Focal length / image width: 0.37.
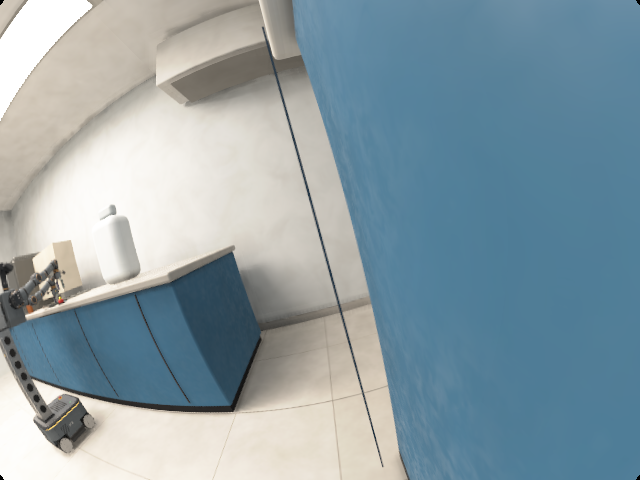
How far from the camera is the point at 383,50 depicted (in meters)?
0.128

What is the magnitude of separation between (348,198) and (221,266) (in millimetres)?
1462

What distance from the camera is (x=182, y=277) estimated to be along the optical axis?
113.3 cm

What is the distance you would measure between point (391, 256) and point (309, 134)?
2101 millimetres

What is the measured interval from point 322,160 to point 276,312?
154.5 cm

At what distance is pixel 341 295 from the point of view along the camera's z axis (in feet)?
7.522

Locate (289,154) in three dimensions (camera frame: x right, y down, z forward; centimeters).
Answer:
(-28.6, -80.1, 213.0)

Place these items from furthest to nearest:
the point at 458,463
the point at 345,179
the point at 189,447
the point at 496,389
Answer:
the point at 189,447 → the point at 345,179 → the point at 458,463 → the point at 496,389

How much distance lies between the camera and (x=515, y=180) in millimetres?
69

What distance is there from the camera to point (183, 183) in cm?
212.5

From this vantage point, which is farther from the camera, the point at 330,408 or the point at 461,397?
the point at 330,408

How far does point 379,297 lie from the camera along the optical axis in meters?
0.435

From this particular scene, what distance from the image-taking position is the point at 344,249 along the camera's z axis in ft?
7.358

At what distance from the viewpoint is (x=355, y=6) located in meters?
0.128

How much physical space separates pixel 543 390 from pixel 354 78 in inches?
11.33

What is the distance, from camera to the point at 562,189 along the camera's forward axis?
0.153 ft

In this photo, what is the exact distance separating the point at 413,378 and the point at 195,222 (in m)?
2.367

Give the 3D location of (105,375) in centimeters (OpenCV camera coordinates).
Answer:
(-164.6, 104.0, 108.8)

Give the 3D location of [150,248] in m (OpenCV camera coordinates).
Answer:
(-1.877, 0.094, 2.187)

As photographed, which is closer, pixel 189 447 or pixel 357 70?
pixel 357 70

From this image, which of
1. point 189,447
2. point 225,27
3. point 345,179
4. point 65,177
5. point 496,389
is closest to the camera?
point 496,389

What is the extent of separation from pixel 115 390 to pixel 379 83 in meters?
2.304

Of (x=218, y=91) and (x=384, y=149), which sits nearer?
(x=384, y=149)
